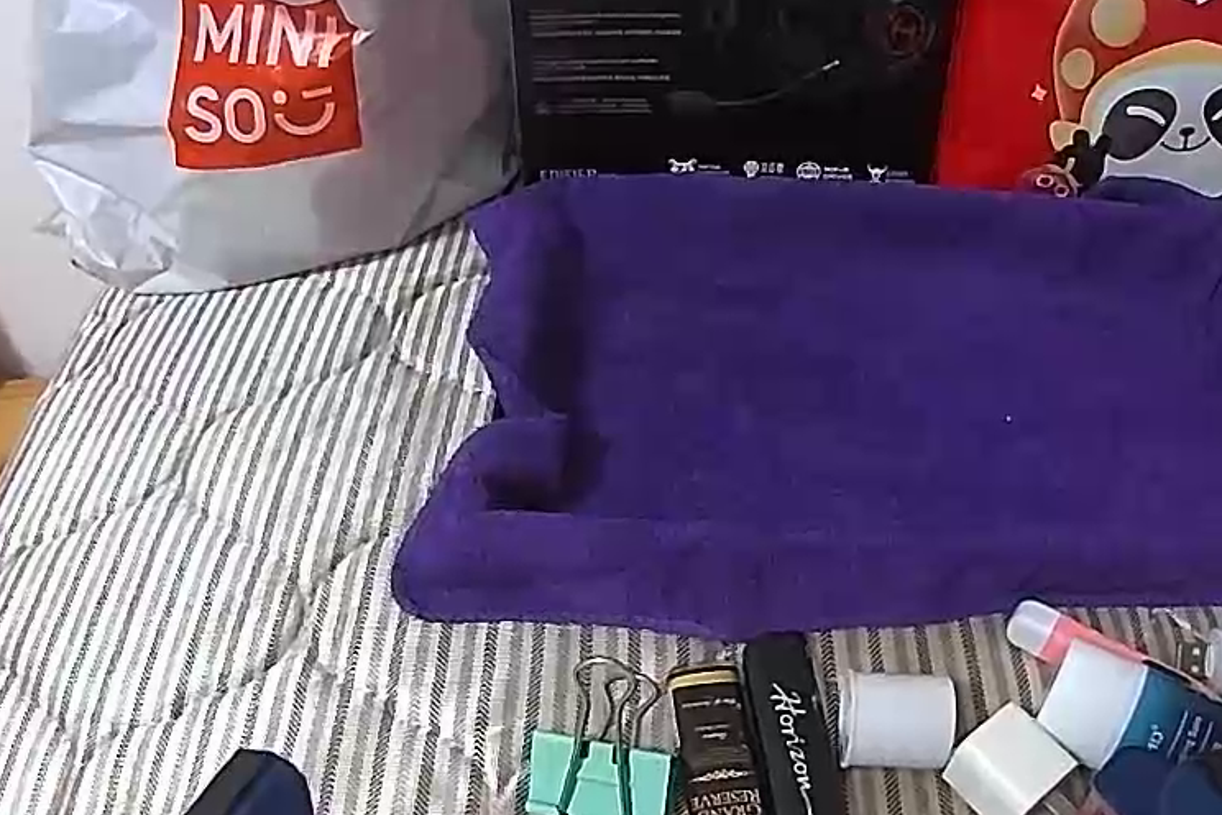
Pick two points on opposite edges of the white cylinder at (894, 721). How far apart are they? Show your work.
True size: about 3.7 cm
Opposite edges: (837, 720), (960, 723)
Size in the image = sqrt((960 - 837)^2 + (723 - 720)^2) = 123 px
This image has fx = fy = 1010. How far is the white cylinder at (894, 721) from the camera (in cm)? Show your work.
Distance = focal length * true size / size in the image = 1010 * 3.7 / 123 = 30.4 cm
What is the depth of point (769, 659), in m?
0.31
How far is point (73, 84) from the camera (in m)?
0.36
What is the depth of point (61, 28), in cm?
34.1
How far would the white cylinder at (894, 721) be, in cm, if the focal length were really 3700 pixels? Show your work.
Distance = focal length * true size / size in the image = 3700 * 3.7 / 123 = 111.3 cm
